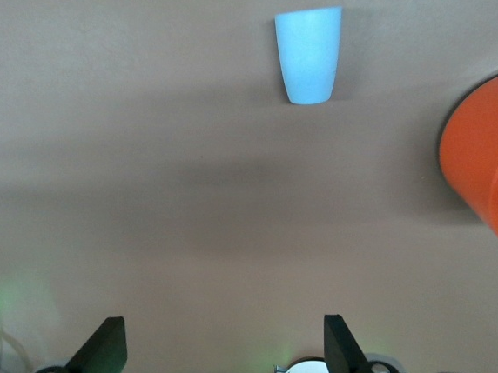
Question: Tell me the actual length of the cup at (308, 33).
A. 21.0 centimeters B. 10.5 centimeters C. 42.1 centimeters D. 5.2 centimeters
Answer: B

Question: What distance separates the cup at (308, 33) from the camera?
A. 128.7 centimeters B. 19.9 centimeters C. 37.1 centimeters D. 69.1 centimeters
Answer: C

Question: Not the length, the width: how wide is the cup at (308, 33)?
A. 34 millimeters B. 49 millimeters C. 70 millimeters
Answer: C

